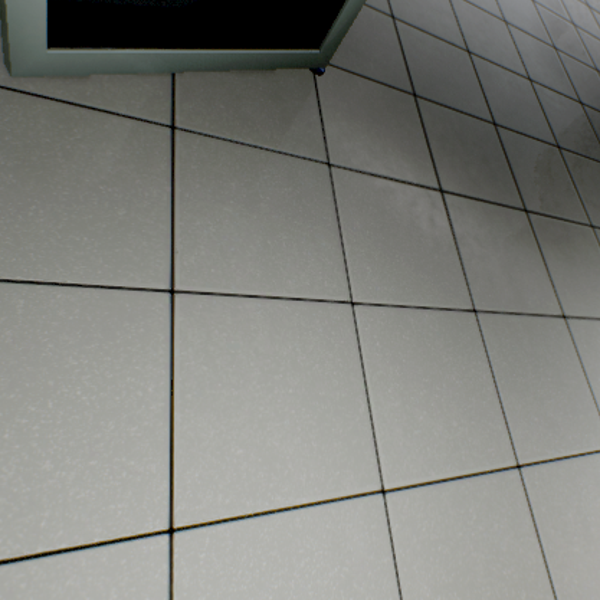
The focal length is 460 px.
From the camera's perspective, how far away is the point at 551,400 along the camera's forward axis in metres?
1.54

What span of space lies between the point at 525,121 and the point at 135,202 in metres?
2.07

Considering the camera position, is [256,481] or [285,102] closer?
[256,481]

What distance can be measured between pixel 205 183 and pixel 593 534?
1.57 m

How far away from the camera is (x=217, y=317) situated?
115 centimetres

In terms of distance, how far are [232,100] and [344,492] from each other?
1178mm

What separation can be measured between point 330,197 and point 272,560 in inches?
39.1

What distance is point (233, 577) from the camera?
96 centimetres

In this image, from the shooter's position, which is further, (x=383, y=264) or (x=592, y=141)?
(x=592, y=141)

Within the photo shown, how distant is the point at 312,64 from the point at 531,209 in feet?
3.76

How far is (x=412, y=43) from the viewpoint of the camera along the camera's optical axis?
2.07 metres

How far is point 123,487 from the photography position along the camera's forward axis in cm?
94

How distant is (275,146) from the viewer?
4.74 ft

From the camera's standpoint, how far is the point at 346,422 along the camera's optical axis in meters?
1.18

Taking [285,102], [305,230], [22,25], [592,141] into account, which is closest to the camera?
[22,25]

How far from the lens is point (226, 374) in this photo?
110 cm

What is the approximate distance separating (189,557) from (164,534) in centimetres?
6

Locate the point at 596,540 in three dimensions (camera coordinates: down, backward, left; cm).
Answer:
(74, -138, -92)

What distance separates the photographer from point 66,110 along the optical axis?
3.90 feet

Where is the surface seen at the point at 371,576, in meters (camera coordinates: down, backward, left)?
(0.62, -1.07, -0.17)

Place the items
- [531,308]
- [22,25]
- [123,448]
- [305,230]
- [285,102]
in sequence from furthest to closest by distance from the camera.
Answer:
[531,308] → [285,102] → [305,230] → [22,25] → [123,448]

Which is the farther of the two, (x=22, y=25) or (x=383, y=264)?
(x=383, y=264)

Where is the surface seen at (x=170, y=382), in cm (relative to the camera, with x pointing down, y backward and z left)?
(17, -105, 28)
